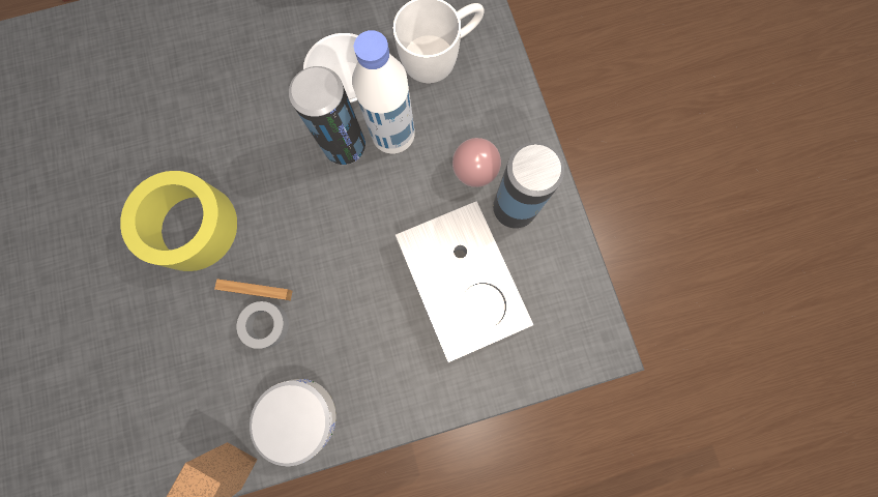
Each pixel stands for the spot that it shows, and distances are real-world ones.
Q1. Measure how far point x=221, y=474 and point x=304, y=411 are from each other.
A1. 9.1 cm.

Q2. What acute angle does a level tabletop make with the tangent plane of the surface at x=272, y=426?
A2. 0 degrees.

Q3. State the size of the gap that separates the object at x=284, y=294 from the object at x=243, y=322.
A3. 0.6 cm.

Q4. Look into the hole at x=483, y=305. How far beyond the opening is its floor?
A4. 1.6 cm.

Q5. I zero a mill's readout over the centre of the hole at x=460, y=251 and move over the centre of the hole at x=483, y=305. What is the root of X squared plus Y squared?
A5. 6.5 cm.

